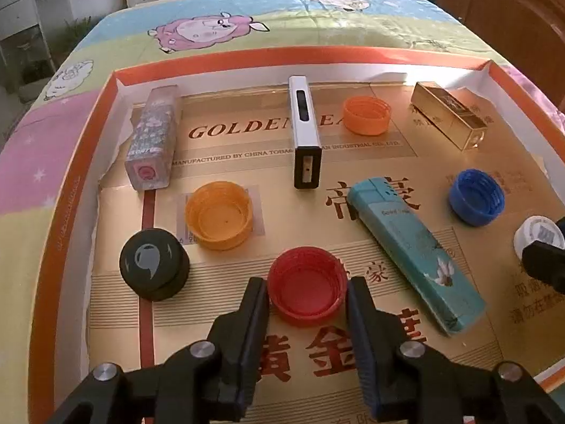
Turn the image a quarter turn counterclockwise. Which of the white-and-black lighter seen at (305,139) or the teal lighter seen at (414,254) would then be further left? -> the white-and-black lighter
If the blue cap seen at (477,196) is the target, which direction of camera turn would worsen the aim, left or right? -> left
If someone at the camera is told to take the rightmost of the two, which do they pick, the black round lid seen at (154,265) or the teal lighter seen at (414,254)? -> the teal lighter
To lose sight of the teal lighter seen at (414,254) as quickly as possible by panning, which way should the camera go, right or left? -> left
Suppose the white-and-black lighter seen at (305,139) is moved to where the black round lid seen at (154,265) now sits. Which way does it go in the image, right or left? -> left
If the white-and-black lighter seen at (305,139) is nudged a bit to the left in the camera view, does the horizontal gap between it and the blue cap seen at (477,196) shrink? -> no
